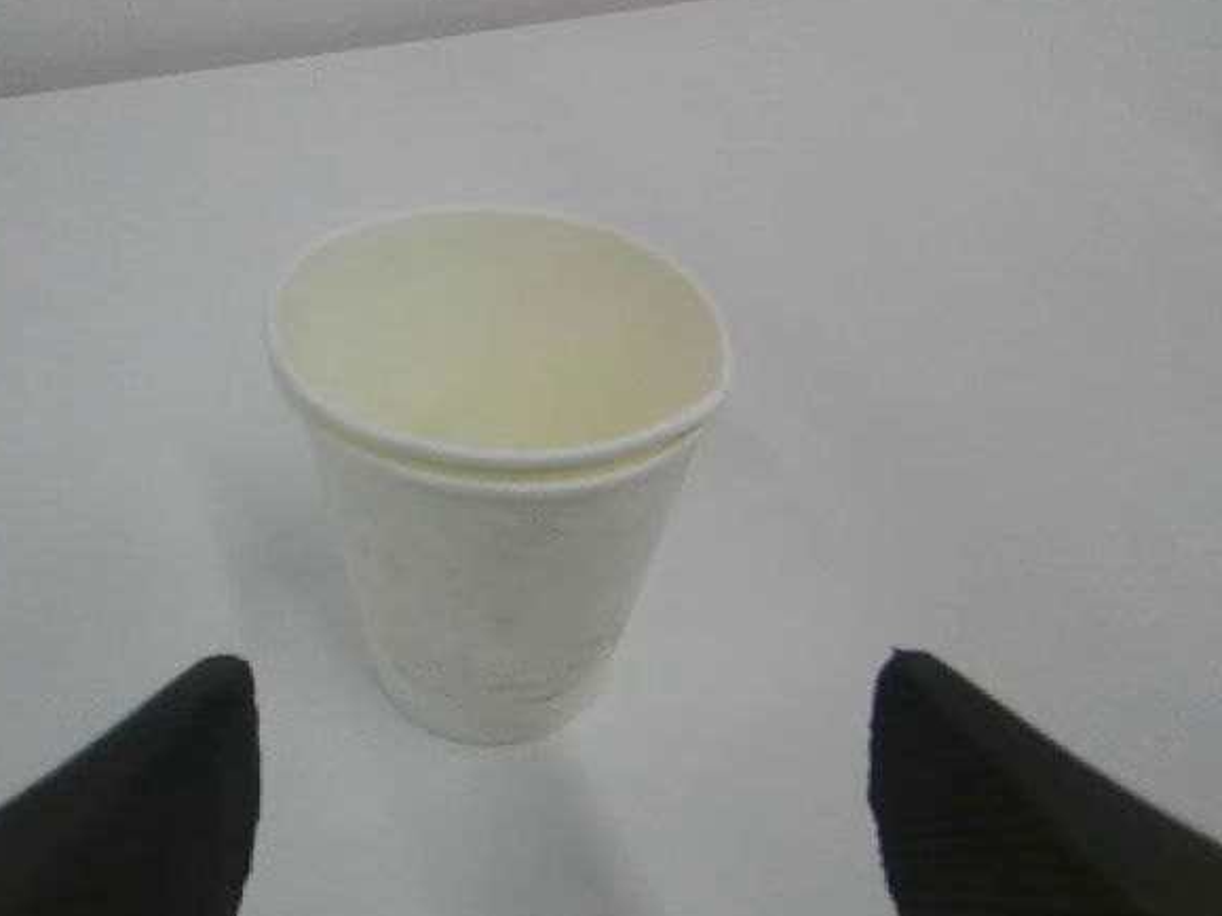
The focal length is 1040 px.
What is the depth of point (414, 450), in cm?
15.0
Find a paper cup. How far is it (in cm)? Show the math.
Position in the image: (507, 376)
Endpoints: (453, 209), (605, 664)
Span in the image = √((605 − 453)² + (664 − 209)²) = 480 px
Actual span ≈ 9.3 cm
Distance = focal length × actual span / span in the image = 1040 × 9.3 / 480 = 20.1 cm
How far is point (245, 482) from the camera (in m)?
0.264
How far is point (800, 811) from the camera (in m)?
0.205
